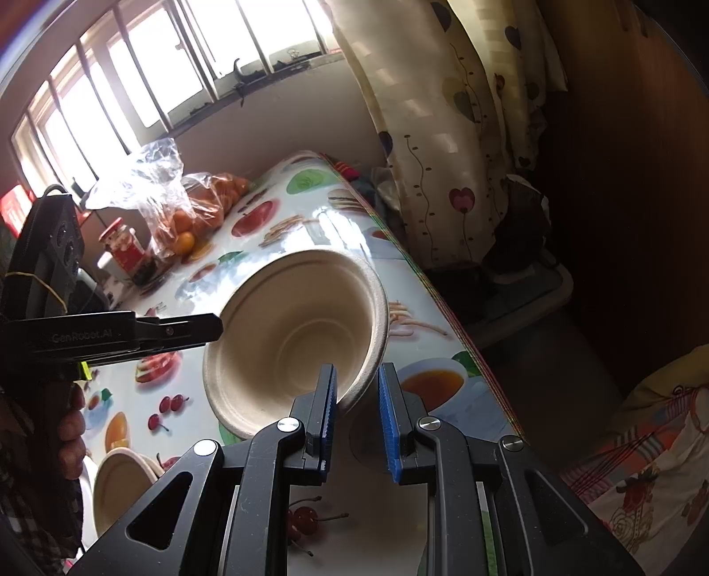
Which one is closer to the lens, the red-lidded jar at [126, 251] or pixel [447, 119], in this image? Pixel [447, 119].
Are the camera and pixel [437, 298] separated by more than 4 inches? Yes.
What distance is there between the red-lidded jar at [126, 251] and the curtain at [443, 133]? Around 22.5 inches.
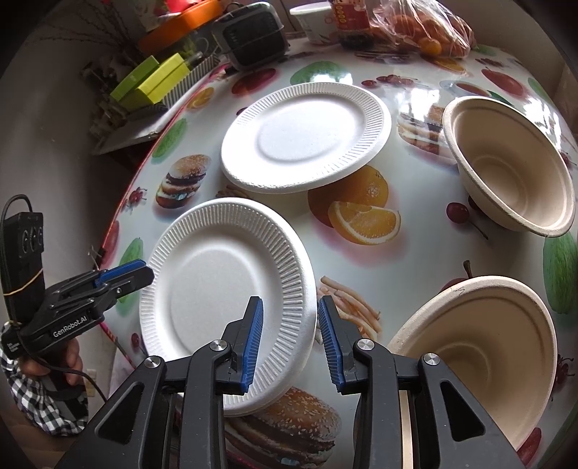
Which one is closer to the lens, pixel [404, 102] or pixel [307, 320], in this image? Pixel [307, 320].
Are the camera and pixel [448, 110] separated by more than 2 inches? Yes.
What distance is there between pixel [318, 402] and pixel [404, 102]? Around 11.4 inches.
